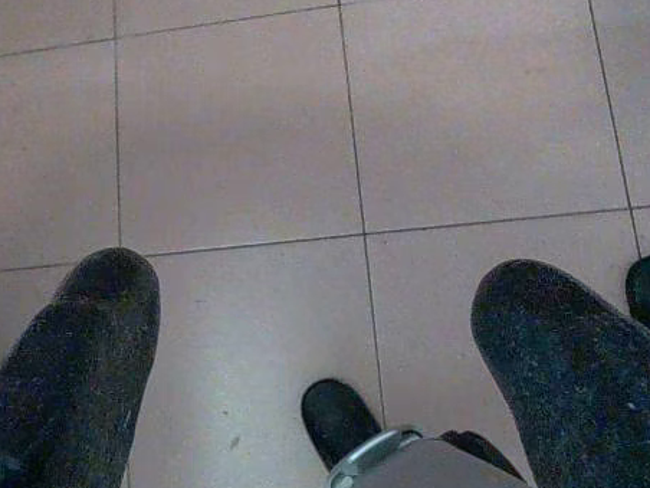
Is it more than 89 centimeters from the camera to the surface at column 265, row 104?
A. Yes
B. No

B

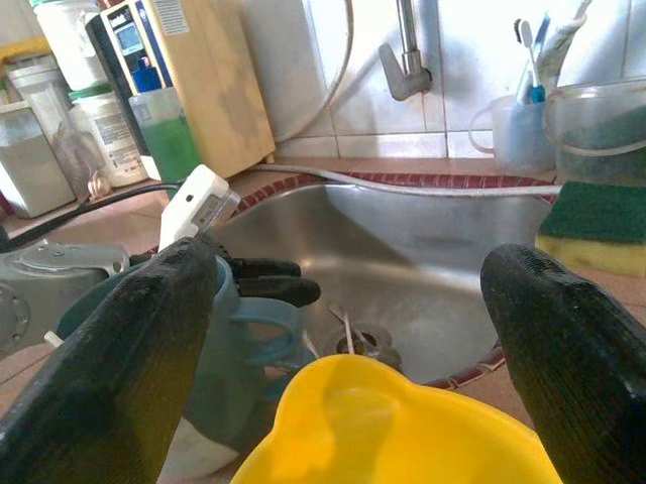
Is it more than 130 centimeters from the camera to the surface at column 60, row 69?
A. Yes
B. No

B

